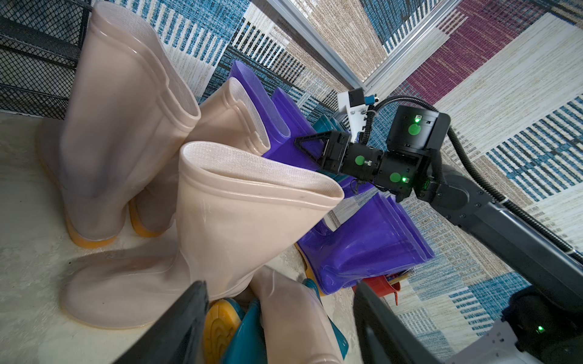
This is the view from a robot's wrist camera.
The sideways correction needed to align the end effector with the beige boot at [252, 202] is 1 in left.
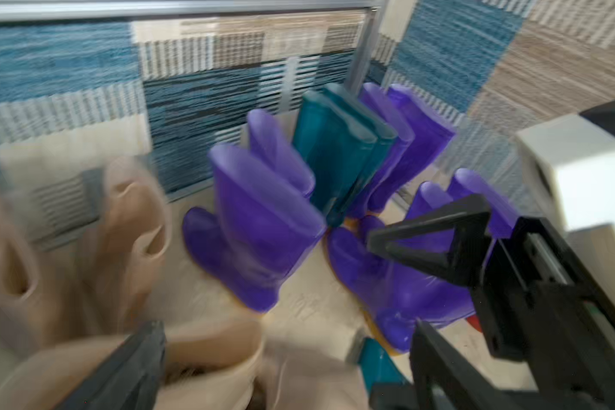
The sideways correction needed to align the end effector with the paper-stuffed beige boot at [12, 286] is 9 in left.
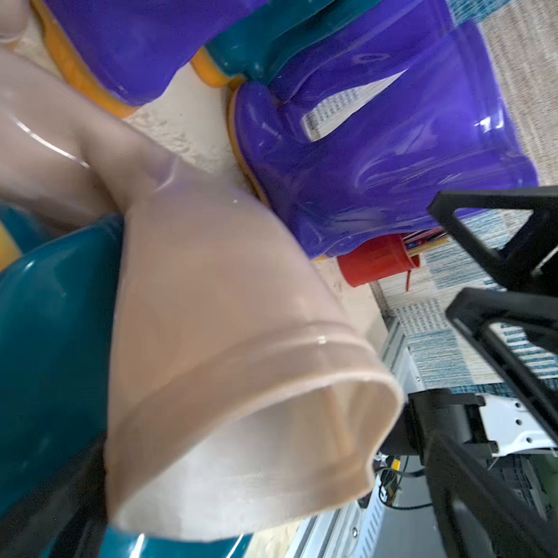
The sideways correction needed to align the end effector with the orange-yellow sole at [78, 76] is 6 in left.
